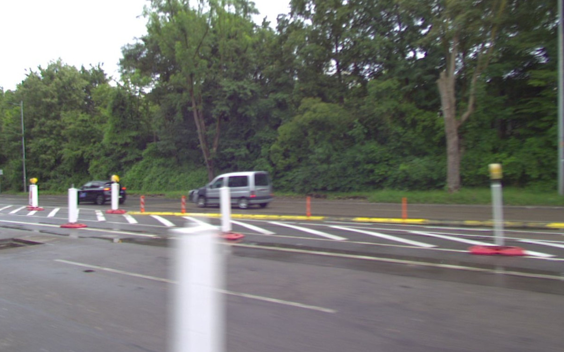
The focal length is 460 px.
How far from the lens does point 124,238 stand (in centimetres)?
1205

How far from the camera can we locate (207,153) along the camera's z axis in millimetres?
31911

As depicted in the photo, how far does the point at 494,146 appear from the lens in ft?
79.3

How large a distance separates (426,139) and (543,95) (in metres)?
6.37

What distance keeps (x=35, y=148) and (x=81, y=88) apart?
7934 millimetres

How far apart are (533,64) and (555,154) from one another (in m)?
6.27

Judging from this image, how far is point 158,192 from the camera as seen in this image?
3535 centimetres

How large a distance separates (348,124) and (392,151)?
4439 mm

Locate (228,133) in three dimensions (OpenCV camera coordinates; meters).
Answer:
(-3.63, -2.77, 30.97)

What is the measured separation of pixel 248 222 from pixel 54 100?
4119 centimetres

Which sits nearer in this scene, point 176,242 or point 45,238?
point 176,242

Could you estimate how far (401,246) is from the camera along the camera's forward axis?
389 inches

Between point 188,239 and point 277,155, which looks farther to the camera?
point 277,155

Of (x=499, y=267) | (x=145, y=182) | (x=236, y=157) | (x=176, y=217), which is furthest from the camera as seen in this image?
(x=145, y=182)

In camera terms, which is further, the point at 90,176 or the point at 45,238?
the point at 90,176

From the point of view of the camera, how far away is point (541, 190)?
21.9 meters

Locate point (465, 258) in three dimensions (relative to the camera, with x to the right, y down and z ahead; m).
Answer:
(3.21, 1.44, 8.79)

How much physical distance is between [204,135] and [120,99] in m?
12.9

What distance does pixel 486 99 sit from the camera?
23806mm

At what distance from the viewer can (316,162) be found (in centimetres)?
2623

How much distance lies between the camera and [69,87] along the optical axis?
50.1m

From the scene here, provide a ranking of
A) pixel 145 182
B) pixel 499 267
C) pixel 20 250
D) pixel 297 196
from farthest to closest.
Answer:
pixel 145 182
pixel 297 196
pixel 20 250
pixel 499 267

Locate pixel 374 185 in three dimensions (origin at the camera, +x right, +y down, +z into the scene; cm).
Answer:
(501, 50, 2662)
